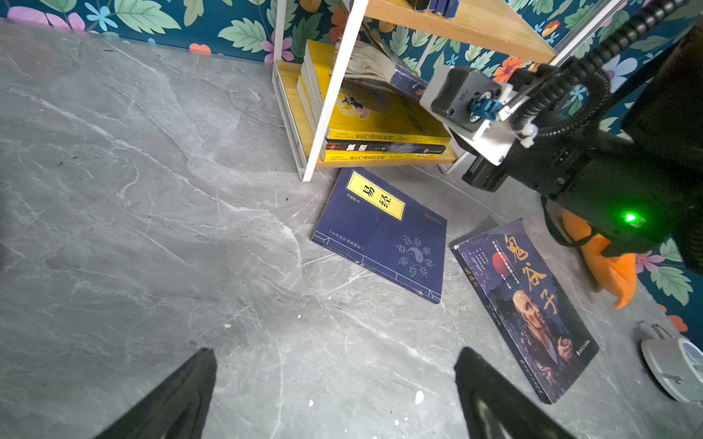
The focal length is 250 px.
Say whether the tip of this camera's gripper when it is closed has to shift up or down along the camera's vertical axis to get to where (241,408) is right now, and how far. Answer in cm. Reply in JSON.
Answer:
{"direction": "down", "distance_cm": 10.0}

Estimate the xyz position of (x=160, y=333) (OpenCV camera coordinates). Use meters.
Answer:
(-0.156, 0.092, 0.217)

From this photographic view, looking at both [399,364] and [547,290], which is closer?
[399,364]

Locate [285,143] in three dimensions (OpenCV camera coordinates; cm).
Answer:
(-7.8, -11.1, 37.1)

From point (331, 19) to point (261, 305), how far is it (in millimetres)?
474

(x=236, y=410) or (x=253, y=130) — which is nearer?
(x=236, y=410)

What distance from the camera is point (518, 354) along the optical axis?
12.77 inches

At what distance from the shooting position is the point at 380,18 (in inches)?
7.63

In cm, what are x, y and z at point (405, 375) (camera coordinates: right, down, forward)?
(7.6, 15.9, 27.1)

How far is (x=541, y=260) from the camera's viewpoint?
1.342 ft

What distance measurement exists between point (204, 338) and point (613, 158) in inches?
13.83

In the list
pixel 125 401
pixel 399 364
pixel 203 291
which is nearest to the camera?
pixel 125 401

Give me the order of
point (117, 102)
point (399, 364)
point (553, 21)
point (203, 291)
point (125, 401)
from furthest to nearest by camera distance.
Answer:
point (553, 21), point (117, 102), point (399, 364), point (203, 291), point (125, 401)

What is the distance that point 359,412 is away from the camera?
240 millimetres

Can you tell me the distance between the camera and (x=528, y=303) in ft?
1.20

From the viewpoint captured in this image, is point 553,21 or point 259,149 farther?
point 553,21

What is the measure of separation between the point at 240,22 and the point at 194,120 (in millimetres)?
202

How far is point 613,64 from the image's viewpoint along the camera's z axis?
0.58 metres

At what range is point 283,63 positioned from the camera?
1.295 ft

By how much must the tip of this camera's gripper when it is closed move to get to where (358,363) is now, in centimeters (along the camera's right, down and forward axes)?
(2.3, 8.9, 16.7)

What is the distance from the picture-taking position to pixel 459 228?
1.364 ft

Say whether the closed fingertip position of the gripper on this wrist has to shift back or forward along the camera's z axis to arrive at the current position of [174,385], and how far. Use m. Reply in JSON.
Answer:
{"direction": "back", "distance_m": 0.020}

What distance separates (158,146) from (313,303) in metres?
0.26

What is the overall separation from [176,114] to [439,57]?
56.1 centimetres

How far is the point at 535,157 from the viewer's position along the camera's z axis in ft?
0.67

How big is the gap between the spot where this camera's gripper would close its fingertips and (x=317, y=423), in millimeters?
180

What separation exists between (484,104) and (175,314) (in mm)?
302
